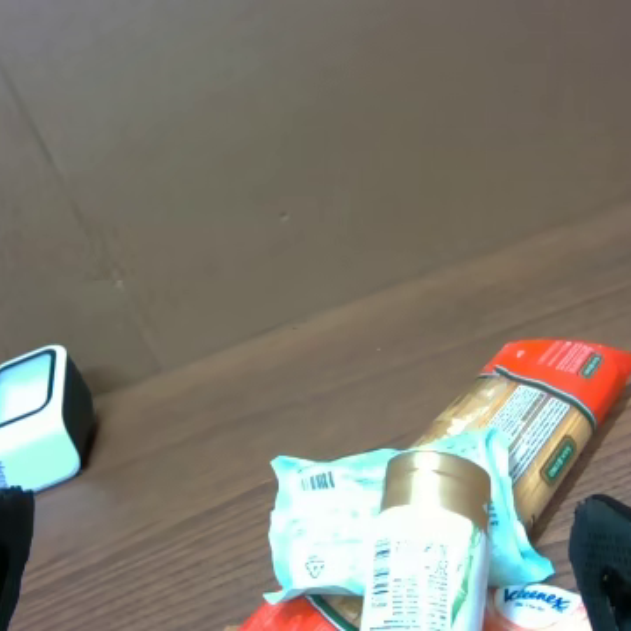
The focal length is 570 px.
> my fingertips and the orange-and-white packet at [535, 603], less than 29 centimetres apart?
yes
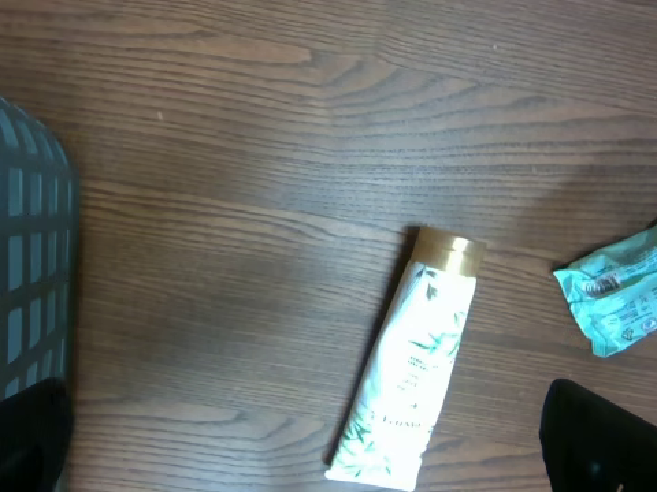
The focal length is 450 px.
> my fingertips and the packet at [616, 280], less than 50 centimetres apart?
yes
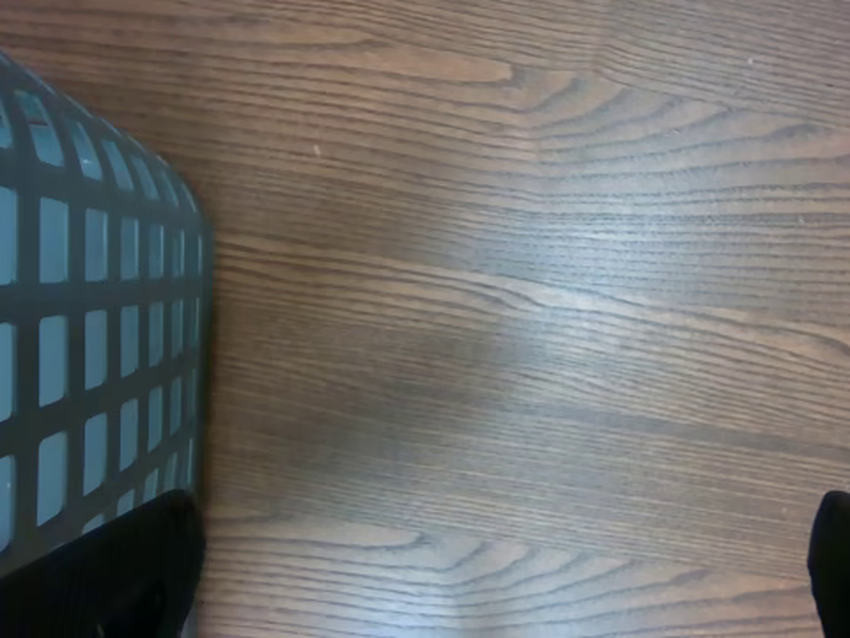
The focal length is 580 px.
> my fingertips and the grey plastic basket at [73, 241], less than 10 centimetres apart?
no
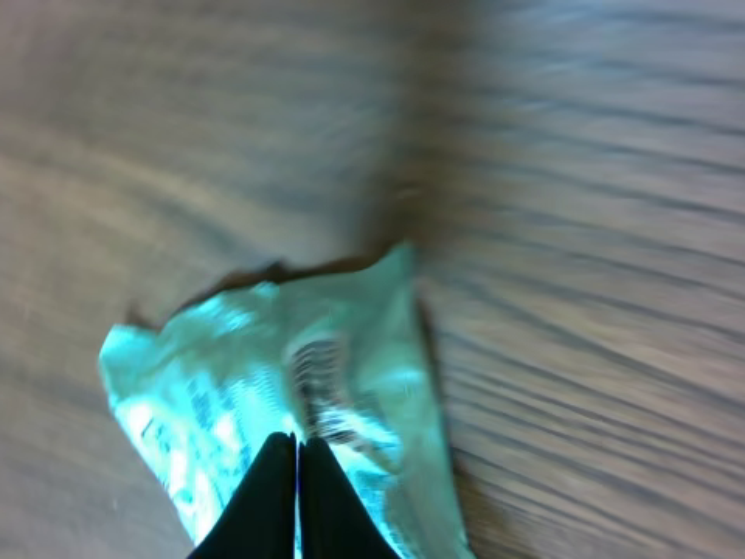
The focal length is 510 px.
> my fingertips and the mint-green packet at [292, 356], less than 4 centimetres apart?
yes
